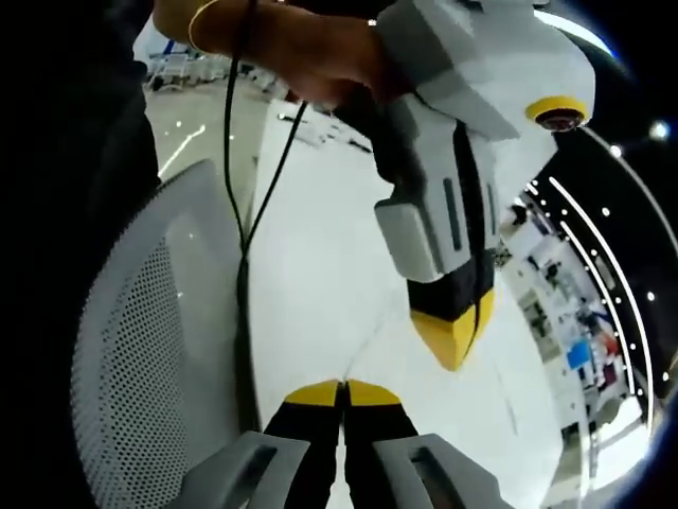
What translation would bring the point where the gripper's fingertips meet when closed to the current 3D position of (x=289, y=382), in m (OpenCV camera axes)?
(-0.069, 0.072, 0.105)

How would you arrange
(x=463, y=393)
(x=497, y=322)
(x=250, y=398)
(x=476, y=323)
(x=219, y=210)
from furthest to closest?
(x=497, y=322) → (x=463, y=393) → (x=219, y=210) → (x=250, y=398) → (x=476, y=323)

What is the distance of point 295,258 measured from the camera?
13.98 inches

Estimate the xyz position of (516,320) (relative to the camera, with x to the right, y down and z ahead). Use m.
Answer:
(0.780, 0.215, 0.749)

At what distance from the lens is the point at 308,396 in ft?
0.288

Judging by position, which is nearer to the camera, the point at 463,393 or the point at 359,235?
the point at 463,393

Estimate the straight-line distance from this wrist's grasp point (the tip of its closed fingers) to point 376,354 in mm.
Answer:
205

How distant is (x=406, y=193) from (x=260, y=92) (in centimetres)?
409.6

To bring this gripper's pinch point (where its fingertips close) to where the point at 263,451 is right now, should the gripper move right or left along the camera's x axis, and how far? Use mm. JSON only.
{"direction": "left", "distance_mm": 34}

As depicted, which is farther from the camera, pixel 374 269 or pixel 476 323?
pixel 374 269

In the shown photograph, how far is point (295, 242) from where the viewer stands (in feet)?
1.238

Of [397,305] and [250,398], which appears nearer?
[250,398]

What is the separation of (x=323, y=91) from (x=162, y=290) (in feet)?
0.622

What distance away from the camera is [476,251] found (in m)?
0.096

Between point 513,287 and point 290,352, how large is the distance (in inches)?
91.42

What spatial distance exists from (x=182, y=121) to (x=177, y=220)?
8.825 ft

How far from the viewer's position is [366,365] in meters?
0.296

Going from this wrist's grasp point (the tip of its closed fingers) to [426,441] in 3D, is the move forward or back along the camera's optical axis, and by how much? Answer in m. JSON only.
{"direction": "back", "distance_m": 0.077}

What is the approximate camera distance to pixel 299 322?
289mm

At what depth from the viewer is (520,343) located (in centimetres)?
65.0

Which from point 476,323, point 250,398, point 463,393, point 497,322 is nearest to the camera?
point 476,323

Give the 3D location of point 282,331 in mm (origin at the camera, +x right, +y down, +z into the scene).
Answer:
(-72, 74, 268)

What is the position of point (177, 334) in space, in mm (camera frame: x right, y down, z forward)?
(-155, 60, 167)

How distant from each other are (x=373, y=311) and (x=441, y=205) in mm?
312

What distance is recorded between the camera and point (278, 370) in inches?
9.25

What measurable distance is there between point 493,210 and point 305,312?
10.24 inches

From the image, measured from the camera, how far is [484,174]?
0.088 m
